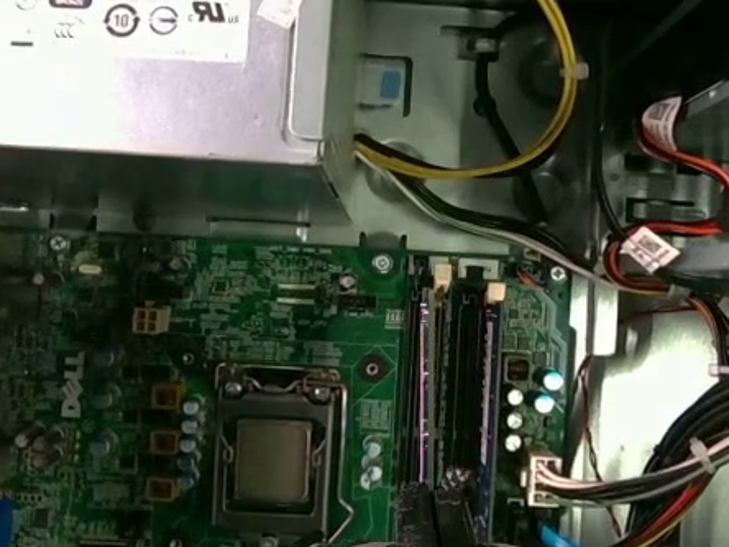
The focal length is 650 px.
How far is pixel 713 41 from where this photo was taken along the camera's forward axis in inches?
7.58

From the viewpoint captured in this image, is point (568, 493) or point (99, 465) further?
point (99, 465)

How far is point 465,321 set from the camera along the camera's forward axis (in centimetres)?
25.9

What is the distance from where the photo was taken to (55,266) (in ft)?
0.89

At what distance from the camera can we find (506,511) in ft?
0.85

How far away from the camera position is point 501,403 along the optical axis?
0.846 ft

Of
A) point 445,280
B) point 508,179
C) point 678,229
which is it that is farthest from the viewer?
point 508,179

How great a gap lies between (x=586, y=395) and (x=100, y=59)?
0.22m

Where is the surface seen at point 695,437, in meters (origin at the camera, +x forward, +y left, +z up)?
(0.216, -0.112, -0.056)

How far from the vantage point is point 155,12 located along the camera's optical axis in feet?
0.42

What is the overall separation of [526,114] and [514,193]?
0.115 ft

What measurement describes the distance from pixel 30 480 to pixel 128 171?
6.97 inches

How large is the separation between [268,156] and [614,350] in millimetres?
209

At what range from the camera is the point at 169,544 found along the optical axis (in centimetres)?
26.9

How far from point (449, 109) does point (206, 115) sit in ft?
0.56

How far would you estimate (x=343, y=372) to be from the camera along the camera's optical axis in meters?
0.27

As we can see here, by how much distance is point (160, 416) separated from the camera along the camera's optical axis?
269 millimetres

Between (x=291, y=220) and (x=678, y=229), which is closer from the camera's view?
(x=678, y=229)

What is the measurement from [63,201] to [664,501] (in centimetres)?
24.3

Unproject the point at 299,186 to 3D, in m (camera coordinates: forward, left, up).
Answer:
(0.163, 0.016, 0.022)

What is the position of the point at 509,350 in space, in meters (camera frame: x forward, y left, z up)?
(0.266, -0.060, -0.032)

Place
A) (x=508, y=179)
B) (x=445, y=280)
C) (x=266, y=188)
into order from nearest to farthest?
1. (x=266, y=188)
2. (x=445, y=280)
3. (x=508, y=179)

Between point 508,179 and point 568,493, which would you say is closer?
point 568,493
